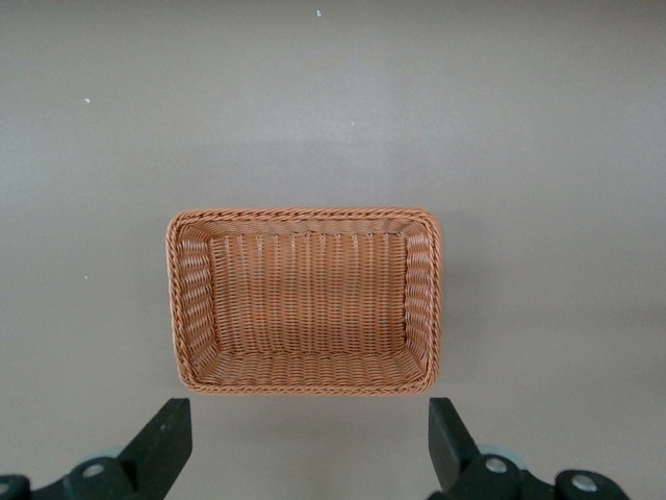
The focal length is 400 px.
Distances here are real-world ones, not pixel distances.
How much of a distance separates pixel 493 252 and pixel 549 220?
3.40 inches

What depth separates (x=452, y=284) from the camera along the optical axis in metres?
0.559

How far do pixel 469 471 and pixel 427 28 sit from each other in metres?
0.538

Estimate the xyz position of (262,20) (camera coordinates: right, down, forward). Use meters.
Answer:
(-0.094, -0.299, 0.511)

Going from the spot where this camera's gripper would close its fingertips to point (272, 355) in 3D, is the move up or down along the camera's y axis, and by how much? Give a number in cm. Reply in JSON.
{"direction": "down", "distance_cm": 8.2}

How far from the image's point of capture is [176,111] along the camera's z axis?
1.735 feet

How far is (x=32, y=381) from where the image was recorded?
586 mm

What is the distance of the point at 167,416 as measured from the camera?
0.438 feet

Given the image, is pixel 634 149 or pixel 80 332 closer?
pixel 634 149

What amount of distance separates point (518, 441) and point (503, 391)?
0.274ft

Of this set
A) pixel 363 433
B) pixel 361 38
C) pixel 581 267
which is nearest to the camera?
pixel 361 38

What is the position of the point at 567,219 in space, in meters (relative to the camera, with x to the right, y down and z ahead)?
(0.314, -0.048, 0.543)

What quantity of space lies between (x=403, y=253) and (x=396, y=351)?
0.456 ft

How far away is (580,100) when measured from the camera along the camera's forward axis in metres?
0.520

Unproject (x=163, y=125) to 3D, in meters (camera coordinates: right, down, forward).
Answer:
(-0.228, -0.171, 0.532)

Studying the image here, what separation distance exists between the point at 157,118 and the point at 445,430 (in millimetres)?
541

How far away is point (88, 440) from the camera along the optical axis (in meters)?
0.598

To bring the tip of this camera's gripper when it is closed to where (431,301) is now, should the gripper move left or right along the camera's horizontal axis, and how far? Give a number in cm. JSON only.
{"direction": "right", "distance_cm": 12.9}

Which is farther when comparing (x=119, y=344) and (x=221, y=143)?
(x=119, y=344)

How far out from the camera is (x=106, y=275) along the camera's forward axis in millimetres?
562

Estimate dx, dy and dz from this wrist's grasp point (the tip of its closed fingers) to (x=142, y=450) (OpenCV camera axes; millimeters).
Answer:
(-46, -6, -49)

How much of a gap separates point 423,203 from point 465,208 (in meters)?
0.058

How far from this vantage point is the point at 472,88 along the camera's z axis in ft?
1.706

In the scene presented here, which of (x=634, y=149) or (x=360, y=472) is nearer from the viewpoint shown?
(x=634, y=149)

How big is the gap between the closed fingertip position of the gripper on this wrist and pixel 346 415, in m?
0.458

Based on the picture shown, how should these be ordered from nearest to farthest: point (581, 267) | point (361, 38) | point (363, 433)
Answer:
point (361, 38) < point (581, 267) < point (363, 433)

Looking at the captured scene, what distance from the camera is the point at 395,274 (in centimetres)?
55.8
